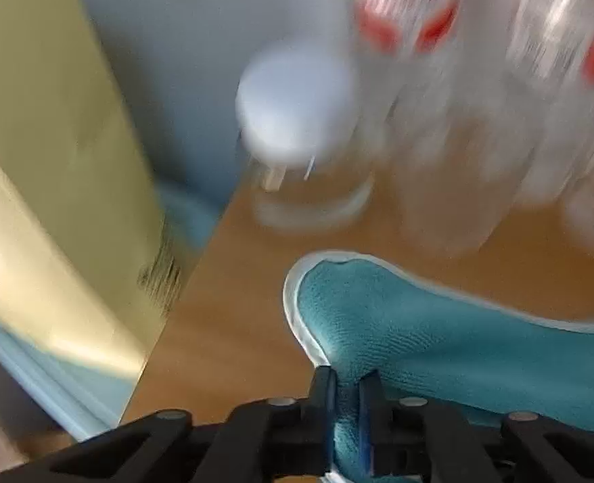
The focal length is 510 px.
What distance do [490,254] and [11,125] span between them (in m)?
0.27

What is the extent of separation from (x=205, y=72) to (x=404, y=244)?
0.715ft

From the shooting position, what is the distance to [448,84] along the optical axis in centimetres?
24.8

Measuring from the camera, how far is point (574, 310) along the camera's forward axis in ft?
0.83

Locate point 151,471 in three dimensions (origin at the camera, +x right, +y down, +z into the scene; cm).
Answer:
(-2.4, 3.6, 7.2)

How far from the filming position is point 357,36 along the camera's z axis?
0.24 m

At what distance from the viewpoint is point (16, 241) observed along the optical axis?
237 mm

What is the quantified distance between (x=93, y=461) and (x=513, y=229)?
0.27 m

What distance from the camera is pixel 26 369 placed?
410mm

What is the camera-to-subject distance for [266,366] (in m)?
0.27

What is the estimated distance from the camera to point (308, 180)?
261 mm

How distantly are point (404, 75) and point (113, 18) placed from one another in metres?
0.26

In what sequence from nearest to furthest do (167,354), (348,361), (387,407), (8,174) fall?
(387,407) → (348,361) → (8,174) → (167,354)

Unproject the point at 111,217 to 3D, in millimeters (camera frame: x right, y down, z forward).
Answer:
(-109, -14, 282)

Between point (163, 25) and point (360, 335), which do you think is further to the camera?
point (163, 25)

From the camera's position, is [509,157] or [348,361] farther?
[509,157]

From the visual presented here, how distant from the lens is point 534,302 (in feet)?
0.85
